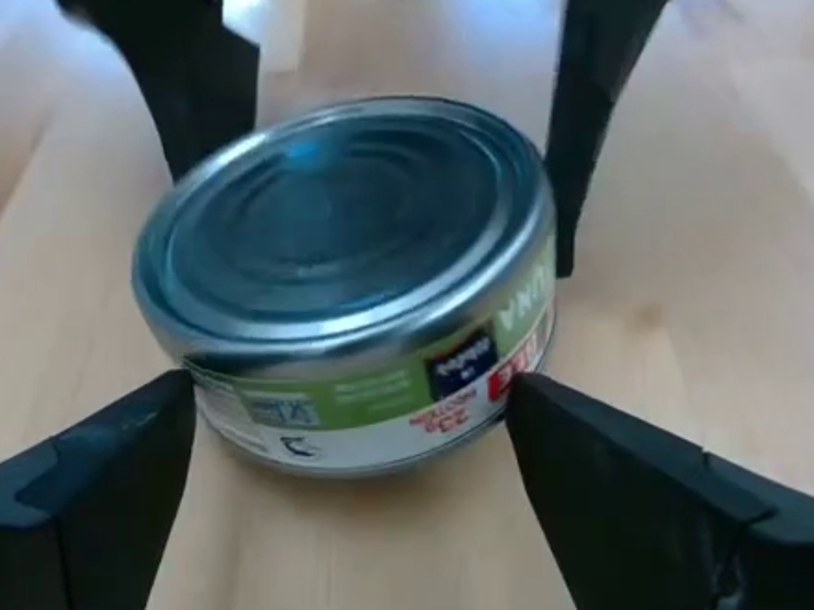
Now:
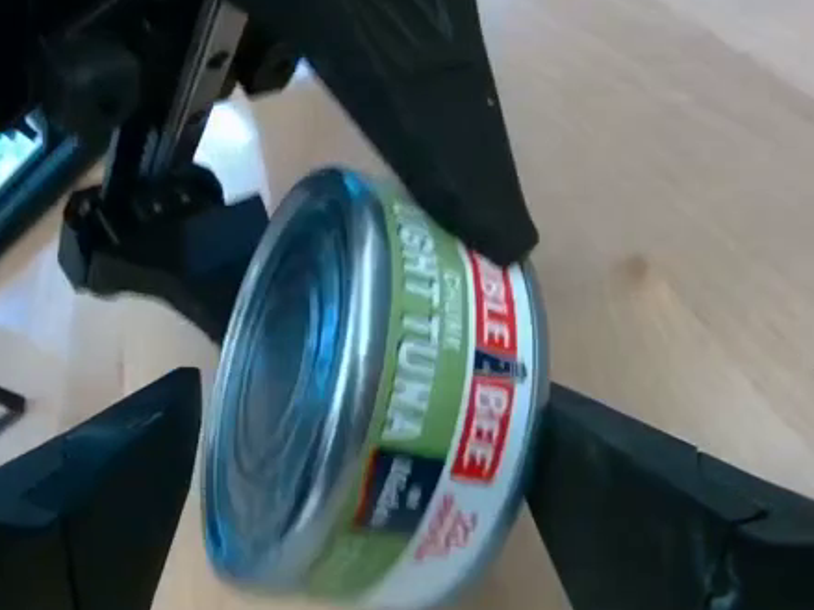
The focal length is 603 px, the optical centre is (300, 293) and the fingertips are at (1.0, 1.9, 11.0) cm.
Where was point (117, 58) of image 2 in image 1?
out of view
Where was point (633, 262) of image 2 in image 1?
[651, 310]
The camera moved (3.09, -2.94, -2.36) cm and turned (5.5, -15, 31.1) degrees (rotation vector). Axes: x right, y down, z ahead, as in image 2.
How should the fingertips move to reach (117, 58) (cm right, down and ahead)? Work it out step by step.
Same point in image 1: out of view, so can't triangulate
Depth by eye ≈ 13.5 cm
Right of the camera = (x - centre x) · depth / focal length = (117 - 300) · 13.5 / 603 = -4.1 cm
Down from the camera = (y - centre y) · depth / focal length = (58 - 293) · 13.5 / 603 = -5.3 cm
Offset = (right, down, depth) - fingertips = (-4.1, -5.3, 13.5) - (1.0, 1.9, 11.0) = (-5.1, -7.2, 2.5) cm
If I closed now, would that point be between the fingertips? no
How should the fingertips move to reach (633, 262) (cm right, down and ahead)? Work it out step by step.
Same point in image 1: (651, 310)
Lens distortion: small
With the camera's turn undone = (651, 310) rotated by (-5.5, 15, -31.1) degrees = (856, 105)
Parallax in x = 856 - 633 = 223 px
Pixels from centre = 856 - 300 = 556 px
Depth = (focal length · move right - pixels from centre · move ahead) / parallax = (603 · 3.09 - 556 · (-2.36)) / 223 = (1863.27 - (-1312.16)) / 223 = 3175.43 / 223 = 14.2 cm
Right of the camera = (x - centre x) · depth / focal length = (633 - 300) · 14.2 / 603 = 7.8 cm
Down from the camera = (y - centre y) · depth / focal length = (262 - 293) · 14.2 / 603 = -0.7 cm
Offset = (right, down, depth) - fingertips = (7.8, -0.7, 14.2) - (1.0, 1.9, 11.0) = (6.8, -2.6, 3.2) cm
If I closed now, would that point be between the fingertips? no
